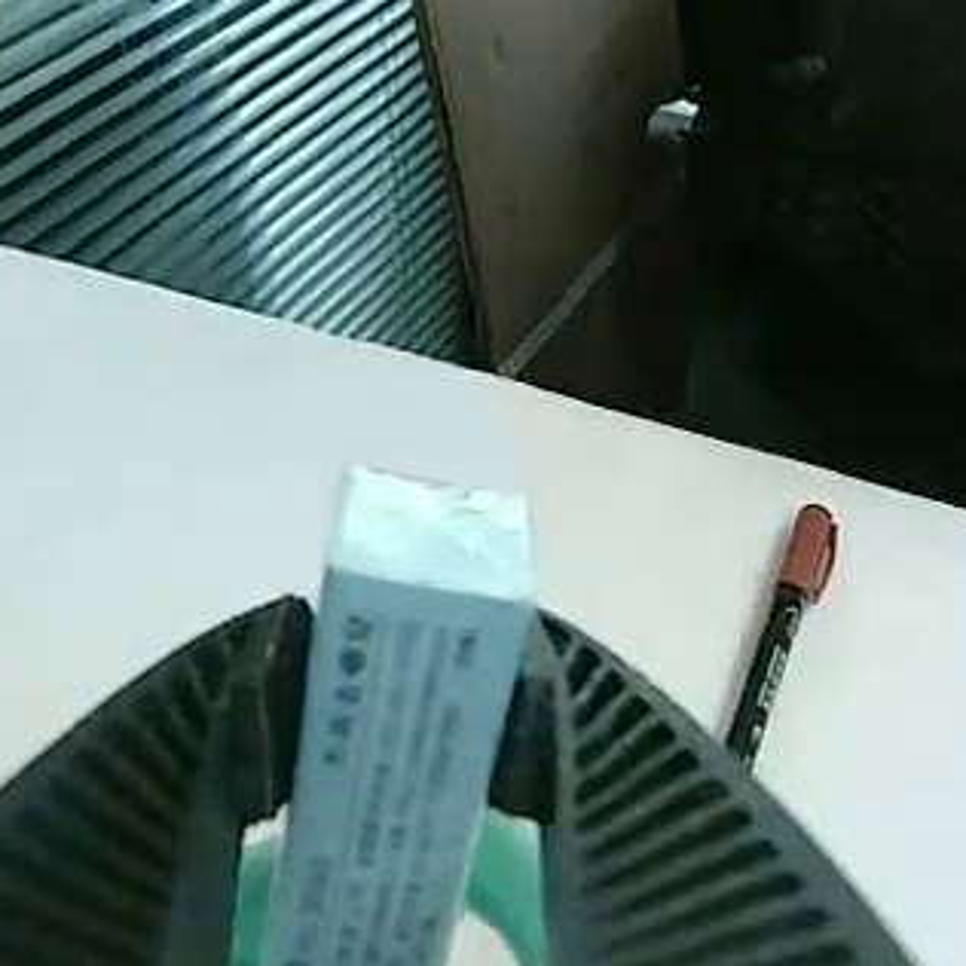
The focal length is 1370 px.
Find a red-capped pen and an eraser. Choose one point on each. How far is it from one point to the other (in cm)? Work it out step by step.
Red-capped pen: at (774, 625), depth ≈ 42.1 cm
Eraser: at (411, 744), depth ≈ 12.4 cm
Difference across the image ≈ 10.8 cm
Depth difference = 42.1 − 12.4 = 29.7 cm
Straight-line distance = √(difference across the image² + depth difference²) = √(10.8² + 29.7²) = 31.6 cm
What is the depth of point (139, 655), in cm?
43.8
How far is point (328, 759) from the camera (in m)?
0.125
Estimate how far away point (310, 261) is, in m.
1.254
